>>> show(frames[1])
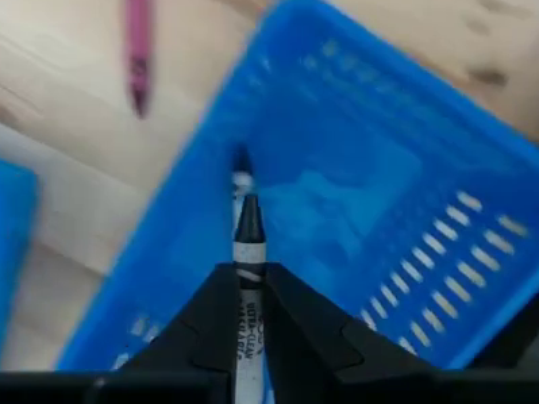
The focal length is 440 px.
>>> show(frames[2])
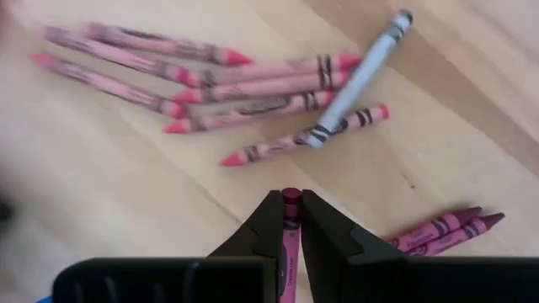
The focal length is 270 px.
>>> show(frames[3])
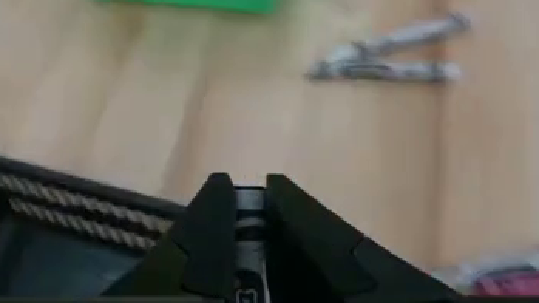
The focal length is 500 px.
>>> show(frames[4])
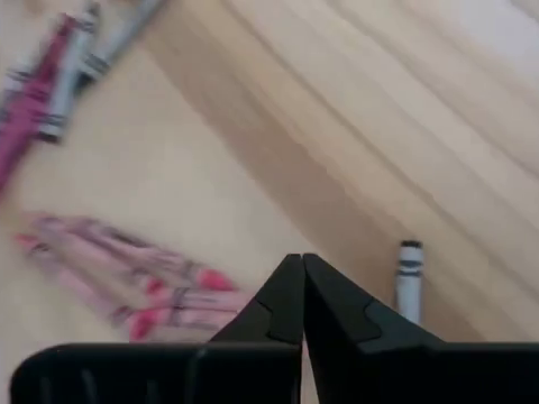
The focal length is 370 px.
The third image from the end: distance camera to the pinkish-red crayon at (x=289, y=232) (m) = 0.101
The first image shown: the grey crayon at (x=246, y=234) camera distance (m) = 0.101
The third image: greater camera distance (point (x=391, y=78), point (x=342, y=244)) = point (x=391, y=78)
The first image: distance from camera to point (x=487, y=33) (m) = 0.176
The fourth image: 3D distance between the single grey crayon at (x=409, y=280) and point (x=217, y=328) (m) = 0.083
